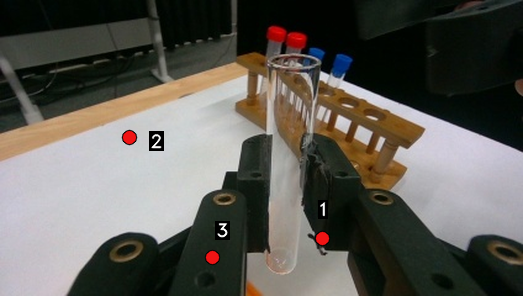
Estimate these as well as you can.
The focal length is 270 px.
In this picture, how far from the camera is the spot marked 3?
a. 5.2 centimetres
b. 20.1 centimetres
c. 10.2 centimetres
a

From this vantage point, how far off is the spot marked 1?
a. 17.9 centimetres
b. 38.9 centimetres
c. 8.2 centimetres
c

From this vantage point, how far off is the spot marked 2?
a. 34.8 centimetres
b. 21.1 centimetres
a

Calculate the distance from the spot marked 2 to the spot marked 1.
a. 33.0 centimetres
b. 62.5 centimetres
a

